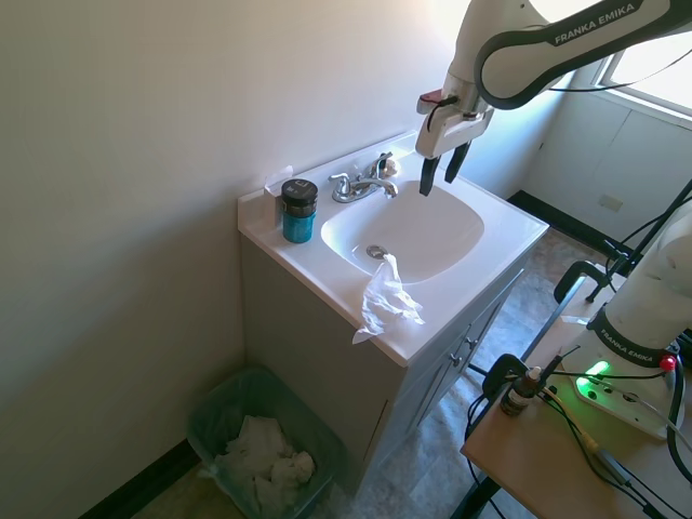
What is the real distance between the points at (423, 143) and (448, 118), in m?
0.06
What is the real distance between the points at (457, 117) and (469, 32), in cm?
12.6
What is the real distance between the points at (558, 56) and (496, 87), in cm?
7.8
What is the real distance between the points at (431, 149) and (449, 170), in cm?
16.9
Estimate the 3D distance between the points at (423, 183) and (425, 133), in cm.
12.3
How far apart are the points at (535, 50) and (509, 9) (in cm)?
12.4
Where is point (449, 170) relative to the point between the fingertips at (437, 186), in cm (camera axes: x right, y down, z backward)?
2.7, -3.5, -1.2
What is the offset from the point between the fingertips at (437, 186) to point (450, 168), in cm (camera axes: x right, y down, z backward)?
2.8, -3.9, -0.9
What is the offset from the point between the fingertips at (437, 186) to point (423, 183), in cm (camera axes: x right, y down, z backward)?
-3.6, 0.1, 4.3
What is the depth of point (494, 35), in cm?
63.8
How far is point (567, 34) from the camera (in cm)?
51.9
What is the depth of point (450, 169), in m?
0.87
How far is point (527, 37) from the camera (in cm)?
54.4
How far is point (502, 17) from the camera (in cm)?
62.4
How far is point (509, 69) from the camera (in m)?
0.56
